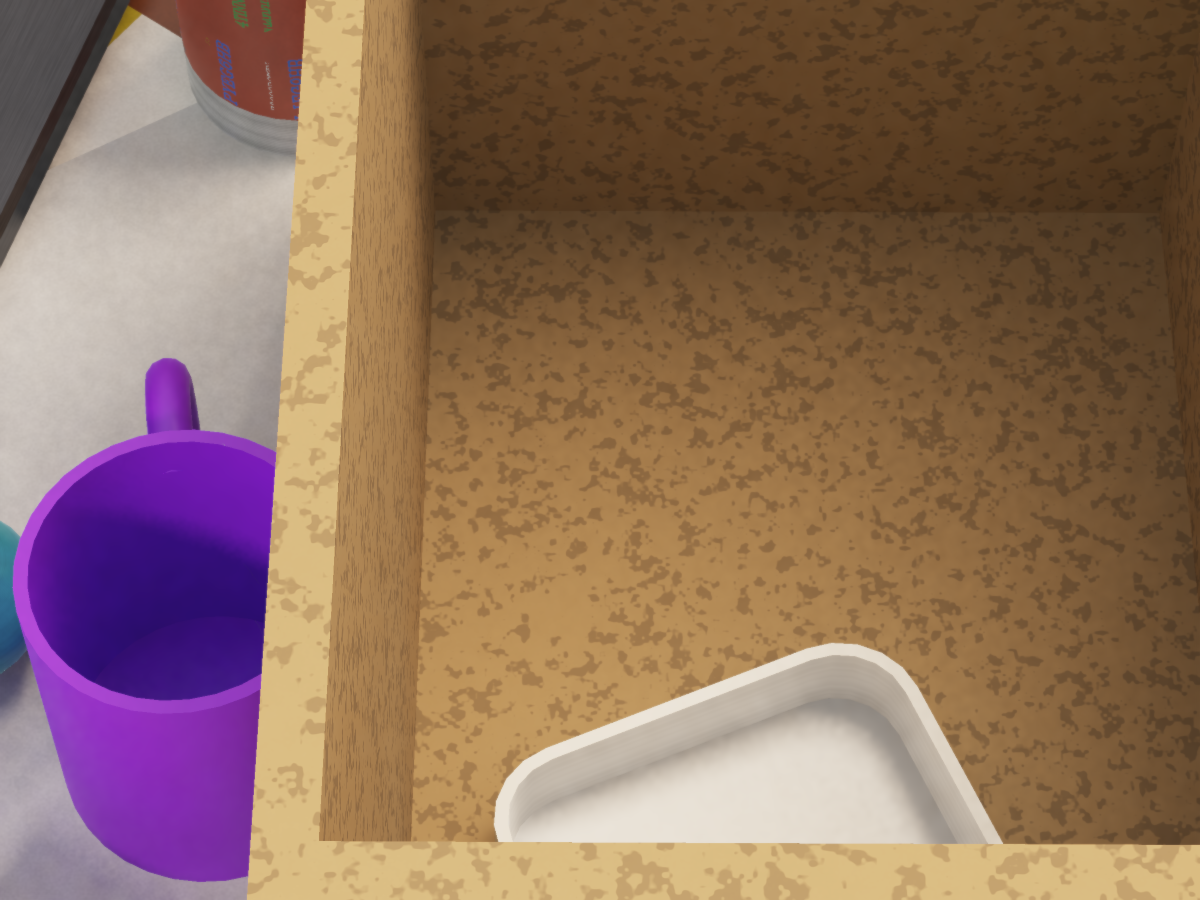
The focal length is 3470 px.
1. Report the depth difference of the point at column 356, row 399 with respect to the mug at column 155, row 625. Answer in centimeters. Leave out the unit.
-19.3
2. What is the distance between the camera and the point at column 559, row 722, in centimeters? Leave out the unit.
78.4
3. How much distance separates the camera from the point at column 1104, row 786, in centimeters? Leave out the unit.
77.5
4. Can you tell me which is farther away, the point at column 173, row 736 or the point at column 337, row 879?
point at column 173, row 736
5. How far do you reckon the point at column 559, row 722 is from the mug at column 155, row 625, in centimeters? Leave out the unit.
9.5
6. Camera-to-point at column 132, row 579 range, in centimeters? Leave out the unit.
77.4
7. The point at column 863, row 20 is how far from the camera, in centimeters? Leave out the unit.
79.9
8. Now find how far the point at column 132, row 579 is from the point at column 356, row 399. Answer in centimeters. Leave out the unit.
18.7
